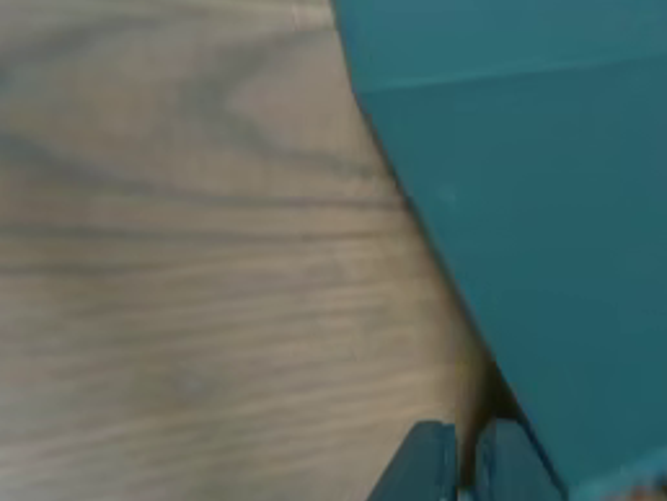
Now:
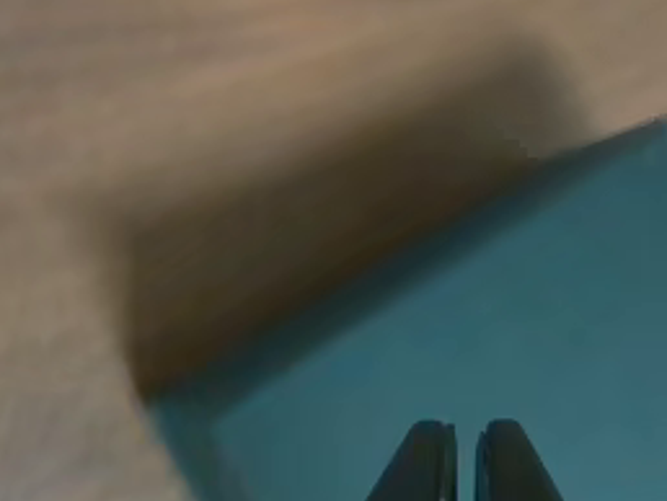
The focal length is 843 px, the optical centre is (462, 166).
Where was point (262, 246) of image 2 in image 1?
hidden
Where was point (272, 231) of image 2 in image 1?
hidden
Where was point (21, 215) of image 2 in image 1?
[403, 314]
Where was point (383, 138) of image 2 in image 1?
hidden
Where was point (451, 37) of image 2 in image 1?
out of view
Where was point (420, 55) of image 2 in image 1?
out of view
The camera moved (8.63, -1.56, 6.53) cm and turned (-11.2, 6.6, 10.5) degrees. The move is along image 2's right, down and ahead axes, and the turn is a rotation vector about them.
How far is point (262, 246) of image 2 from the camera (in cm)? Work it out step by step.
Match in image 1: hidden, so can't triangulate
Depth: about 31.3 cm
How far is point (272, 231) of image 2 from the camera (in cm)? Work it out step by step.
Match in image 1: hidden, so can't triangulate
Depth: about 31.5 cm
